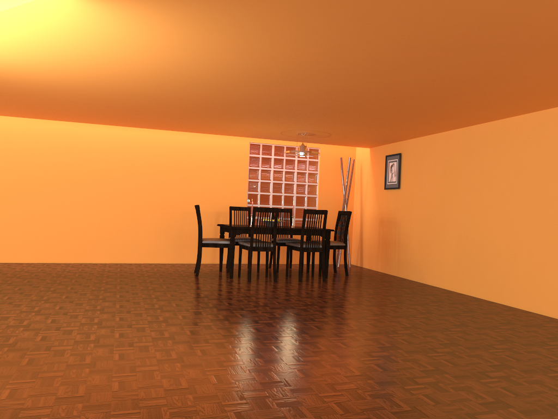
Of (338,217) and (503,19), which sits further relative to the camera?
(338,217)

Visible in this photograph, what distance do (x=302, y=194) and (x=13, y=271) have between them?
3820 millimetres

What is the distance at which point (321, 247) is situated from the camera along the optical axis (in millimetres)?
5427

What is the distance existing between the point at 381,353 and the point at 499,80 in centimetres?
199

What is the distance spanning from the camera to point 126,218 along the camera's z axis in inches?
248

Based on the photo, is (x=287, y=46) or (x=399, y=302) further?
(x=399, y=302)

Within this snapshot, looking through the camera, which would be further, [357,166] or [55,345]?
[357,166]

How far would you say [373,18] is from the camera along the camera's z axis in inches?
90.8

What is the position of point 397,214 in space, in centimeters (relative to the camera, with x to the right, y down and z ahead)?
(151, 7, 617)

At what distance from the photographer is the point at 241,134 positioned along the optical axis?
20.1 ft

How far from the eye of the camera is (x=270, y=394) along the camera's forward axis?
205 cm

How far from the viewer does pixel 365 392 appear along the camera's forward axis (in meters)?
2.12

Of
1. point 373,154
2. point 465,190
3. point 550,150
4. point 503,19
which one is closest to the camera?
point 503,19

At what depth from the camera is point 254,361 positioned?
8.14 feet

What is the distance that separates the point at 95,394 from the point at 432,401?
1.41 meters

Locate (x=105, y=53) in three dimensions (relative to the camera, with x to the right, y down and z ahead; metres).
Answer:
(-1.09, -0.97, 3.03)

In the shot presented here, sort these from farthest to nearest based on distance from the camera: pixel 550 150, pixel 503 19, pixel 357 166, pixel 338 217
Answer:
pixel 357 166
pixel 338 217
pixel 550 150
pixel 503 19

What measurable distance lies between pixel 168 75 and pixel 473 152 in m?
3.12

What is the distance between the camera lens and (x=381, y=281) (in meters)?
5.62

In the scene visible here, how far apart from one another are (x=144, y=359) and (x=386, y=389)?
1.19 meters

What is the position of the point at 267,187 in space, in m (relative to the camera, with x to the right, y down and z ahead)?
(-0.16, -0.31, 6.93)

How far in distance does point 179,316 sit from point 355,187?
4.46 metres

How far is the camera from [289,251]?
224 inches
